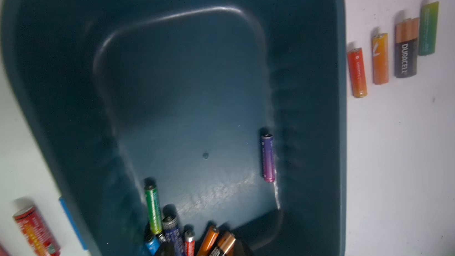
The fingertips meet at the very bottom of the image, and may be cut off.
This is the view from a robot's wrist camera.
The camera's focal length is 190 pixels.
Is the purple battery at (x=268, y=155) on the left or right of the gripper as seen in the photo?
=> right
Tell me how much farther the gripper must advance to line up with the green battery at (x=152, y=195). [m]
=> 0.062 m
whats the distance gripper tips -> the black-silver battery at (x=172, y=232)
[m]
=> 0.081 m
Report the depth value at the purple battery at (x=268, y=155). [m]
=> 0.174 m
